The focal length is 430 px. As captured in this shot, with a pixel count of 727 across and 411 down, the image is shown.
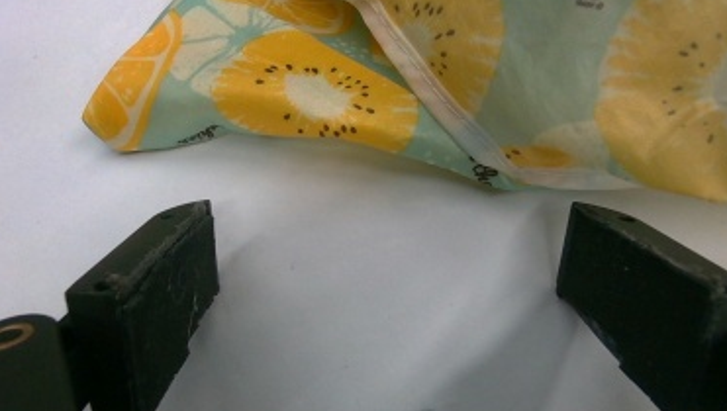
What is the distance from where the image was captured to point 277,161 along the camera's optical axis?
4.64 inches

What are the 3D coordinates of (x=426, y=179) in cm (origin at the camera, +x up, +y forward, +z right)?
(0.7, 11.6, 1.7)

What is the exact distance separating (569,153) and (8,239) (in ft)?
0.445

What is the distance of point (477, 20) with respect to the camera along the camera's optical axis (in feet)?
0.301

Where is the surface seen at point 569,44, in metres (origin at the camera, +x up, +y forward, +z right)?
(0.031, 0.082, 0.040)

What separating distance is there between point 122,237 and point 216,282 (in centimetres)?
2.9

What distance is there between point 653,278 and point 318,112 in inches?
2.87

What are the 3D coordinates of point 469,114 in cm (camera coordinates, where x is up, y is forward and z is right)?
(2.1, 10.0, 2.5)

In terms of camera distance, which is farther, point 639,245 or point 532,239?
point 532,239

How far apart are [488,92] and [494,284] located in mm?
45

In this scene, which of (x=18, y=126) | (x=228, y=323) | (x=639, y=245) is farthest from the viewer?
(x=18, y=126)

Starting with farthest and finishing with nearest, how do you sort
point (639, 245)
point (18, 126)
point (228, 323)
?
point (18, 126) > point (228, 323) > point (639, 245)

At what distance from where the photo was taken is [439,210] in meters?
0.112

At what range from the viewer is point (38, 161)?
4.55 inches

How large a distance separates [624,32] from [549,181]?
3.5 cm

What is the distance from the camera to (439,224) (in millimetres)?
111

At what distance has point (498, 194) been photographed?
0.114 metres

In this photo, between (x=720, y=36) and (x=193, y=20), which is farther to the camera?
(x=193, y=20)

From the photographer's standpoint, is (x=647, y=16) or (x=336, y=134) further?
(x=336, y=134)

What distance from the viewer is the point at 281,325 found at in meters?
0.099

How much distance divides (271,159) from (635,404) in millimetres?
105

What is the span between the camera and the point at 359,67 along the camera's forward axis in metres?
0.109

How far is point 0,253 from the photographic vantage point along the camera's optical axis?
104 mm
